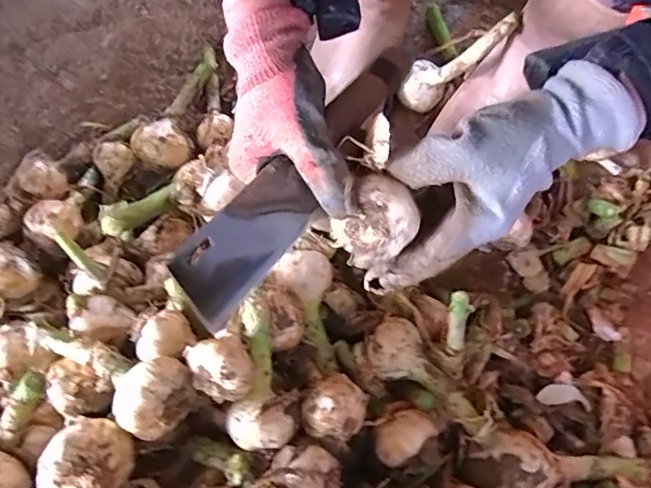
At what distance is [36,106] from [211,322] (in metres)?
0.421

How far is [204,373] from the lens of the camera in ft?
1.049

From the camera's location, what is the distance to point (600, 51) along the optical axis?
300mm

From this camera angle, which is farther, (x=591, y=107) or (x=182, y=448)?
(x=182, y=448)

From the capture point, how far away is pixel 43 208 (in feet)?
1.410

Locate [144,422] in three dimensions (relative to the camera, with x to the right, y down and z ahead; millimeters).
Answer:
(-118, 115, 312)

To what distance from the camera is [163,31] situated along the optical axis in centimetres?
55.5

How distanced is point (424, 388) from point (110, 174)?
36.6 centimetres

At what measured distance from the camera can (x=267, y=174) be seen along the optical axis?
304mm

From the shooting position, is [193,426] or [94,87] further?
[94,87]

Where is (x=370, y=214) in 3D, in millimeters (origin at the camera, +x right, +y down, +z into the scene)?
(26, -18, 292)

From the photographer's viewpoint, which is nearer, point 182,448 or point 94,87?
point 182,448

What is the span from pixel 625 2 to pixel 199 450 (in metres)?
0.413

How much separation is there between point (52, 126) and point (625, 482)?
678 mm

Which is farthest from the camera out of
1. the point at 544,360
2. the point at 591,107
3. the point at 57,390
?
the point at 544,360

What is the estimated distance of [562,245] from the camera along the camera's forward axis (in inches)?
20.18

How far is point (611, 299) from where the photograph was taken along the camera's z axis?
0.517 metres

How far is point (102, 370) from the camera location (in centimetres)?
33.7

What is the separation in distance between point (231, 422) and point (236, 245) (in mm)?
135

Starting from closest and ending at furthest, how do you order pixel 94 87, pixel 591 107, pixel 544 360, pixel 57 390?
pixel 591 107 → pixel 57 390 → pixel 544 360 → pixel 94 87

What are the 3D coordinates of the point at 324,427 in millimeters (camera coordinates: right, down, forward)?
(-1, 129, 346)

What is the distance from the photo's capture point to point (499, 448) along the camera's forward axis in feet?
1.278

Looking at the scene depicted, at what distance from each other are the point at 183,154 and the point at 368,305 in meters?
0.240
